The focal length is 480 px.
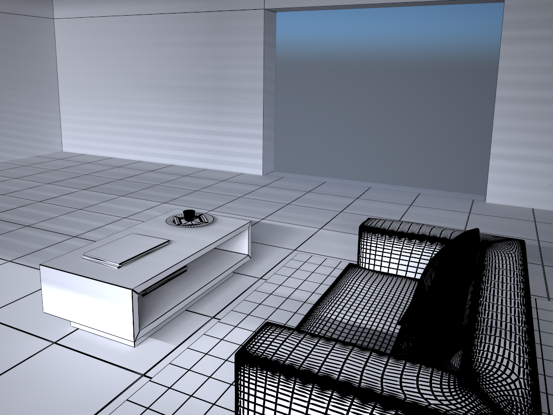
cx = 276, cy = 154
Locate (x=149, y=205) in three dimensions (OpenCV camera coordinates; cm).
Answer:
(-136, 54, 507)

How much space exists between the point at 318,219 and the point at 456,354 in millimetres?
3091

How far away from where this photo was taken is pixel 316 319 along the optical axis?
2201 millimetres

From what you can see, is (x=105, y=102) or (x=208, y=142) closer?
(x=208, y=142)

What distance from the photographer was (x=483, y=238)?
260 cm

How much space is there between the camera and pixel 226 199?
5.35 meters

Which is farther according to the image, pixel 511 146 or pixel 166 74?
pixel 166 74

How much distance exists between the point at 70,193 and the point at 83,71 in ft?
9.78

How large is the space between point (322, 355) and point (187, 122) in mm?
5783

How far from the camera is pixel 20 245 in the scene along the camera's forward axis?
389 centimetres

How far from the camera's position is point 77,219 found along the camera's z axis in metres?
4.57

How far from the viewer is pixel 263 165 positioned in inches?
259

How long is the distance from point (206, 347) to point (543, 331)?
1.90 meters

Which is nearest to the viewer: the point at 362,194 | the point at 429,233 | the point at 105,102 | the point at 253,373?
the point at 253,373

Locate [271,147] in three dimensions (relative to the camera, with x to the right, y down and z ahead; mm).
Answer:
(-73, -96, 6761)

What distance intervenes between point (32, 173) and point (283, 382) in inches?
239

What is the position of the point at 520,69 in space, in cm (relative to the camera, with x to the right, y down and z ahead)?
(258, -89, 503)

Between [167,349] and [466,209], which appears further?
[466,209]

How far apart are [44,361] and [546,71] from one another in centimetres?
508

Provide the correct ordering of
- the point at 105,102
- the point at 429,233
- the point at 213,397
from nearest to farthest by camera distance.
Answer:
1. the point at 213,397
2. the point at 429,233
3. the point at 105,102

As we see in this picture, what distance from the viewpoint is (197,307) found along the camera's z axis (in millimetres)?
2921

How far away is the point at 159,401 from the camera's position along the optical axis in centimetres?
209

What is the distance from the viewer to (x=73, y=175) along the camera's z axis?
252 inches
